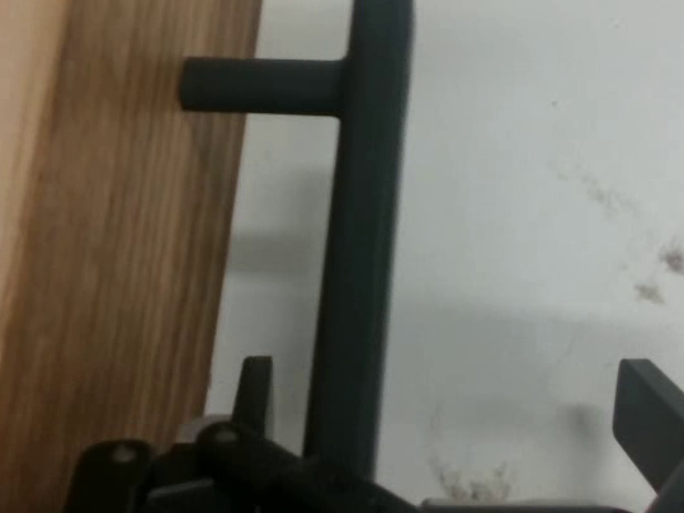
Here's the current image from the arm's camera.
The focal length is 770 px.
Question: Please estimate how far the handle located at [363, 229] lies from the item located at [264, 85].
Answer: 47 mm.

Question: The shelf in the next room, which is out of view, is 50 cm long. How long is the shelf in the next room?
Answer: The shelf in the next room is 50 cm long.

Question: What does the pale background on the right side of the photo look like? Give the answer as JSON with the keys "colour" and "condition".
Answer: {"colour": "white or light grey", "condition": "marked with dark smudges"}

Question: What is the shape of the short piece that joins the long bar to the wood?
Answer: It is a straight cylinder.

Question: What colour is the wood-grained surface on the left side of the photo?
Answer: The wood-grained surface is brown.

